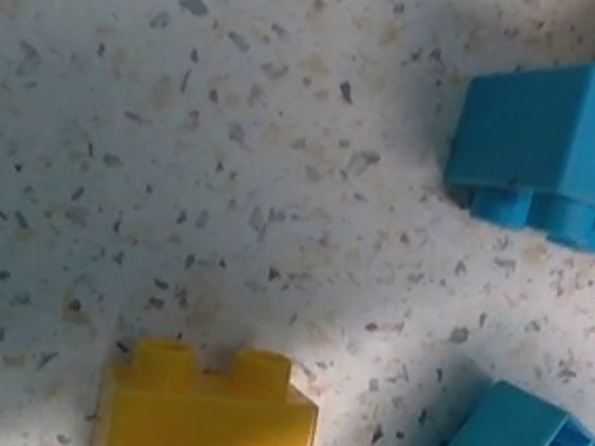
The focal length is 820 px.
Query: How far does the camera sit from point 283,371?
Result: 12.8 centimeters.
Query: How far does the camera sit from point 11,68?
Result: 12.0 centimeters.
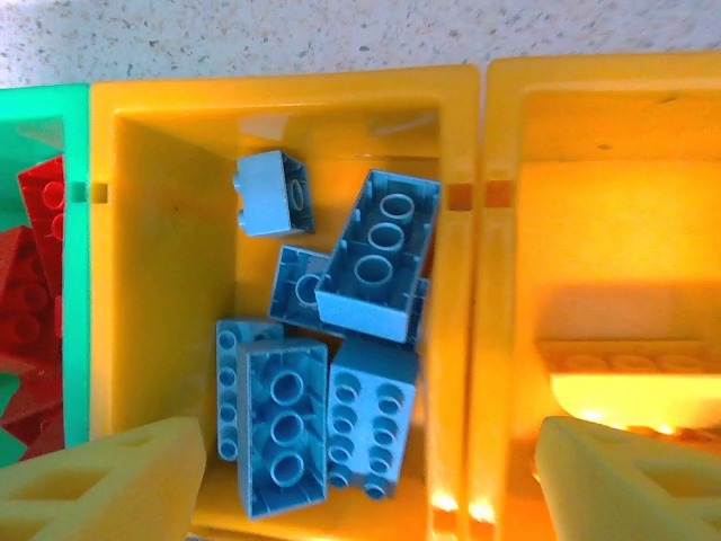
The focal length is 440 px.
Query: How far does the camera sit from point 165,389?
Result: 16.6 centimeters.
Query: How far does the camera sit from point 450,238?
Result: 11.7 centimeters.
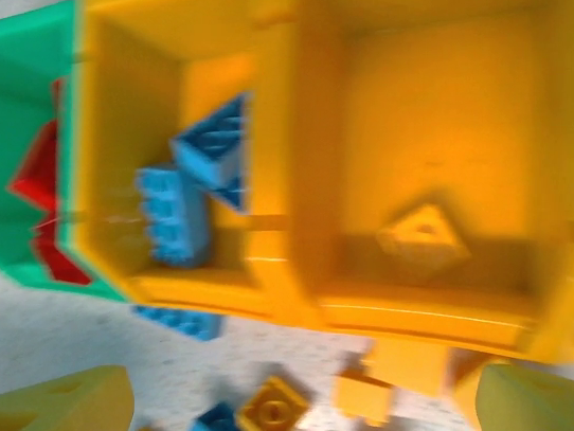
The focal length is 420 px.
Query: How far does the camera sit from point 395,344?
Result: 21.6 centimeters.
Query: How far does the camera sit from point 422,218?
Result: 21.5 centimeters.
